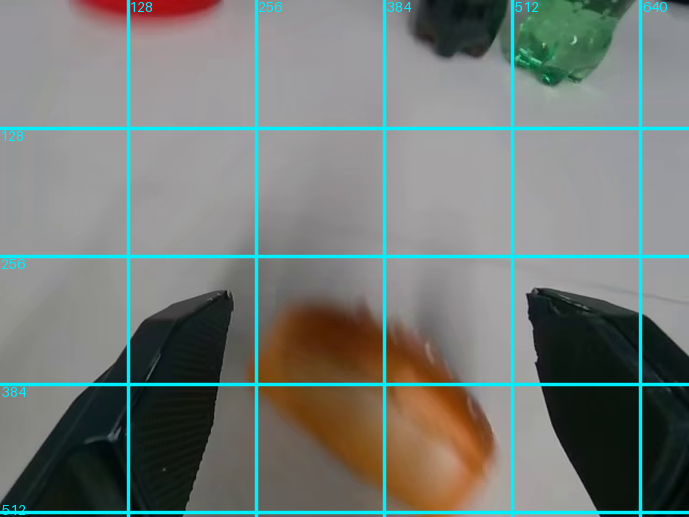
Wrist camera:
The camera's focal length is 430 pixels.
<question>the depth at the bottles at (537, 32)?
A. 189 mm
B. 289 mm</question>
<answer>B.</answer>
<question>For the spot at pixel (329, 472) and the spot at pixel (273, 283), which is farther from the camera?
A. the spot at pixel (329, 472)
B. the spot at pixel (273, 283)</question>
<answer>B.</answer>
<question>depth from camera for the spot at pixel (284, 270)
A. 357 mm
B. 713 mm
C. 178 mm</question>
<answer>C.</answer>
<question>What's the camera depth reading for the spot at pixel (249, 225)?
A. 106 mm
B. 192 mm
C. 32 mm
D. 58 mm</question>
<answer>B.</answer>
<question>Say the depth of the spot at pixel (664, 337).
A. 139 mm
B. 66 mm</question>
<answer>B.</answer>
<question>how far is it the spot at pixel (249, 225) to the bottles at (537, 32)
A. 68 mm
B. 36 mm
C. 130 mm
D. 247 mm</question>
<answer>D.</answer>
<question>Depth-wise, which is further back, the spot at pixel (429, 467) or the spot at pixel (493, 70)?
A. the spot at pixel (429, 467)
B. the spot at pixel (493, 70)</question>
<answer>B.</answer>
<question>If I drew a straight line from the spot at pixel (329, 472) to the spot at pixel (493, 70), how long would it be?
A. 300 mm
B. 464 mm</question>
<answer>A.</answer>
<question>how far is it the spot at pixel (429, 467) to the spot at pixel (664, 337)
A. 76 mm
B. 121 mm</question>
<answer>A.</answer>
